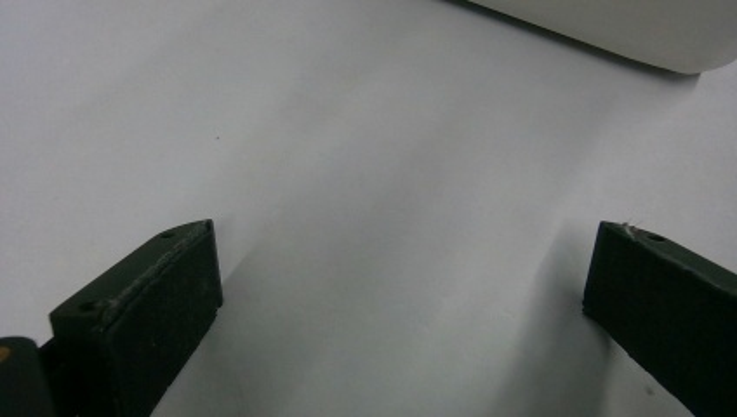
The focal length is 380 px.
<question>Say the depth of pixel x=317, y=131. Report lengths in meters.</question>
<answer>0.123</answer>
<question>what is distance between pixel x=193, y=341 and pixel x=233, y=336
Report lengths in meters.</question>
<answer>0.021</answer>
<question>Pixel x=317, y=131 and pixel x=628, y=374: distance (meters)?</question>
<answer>0.109</answer>
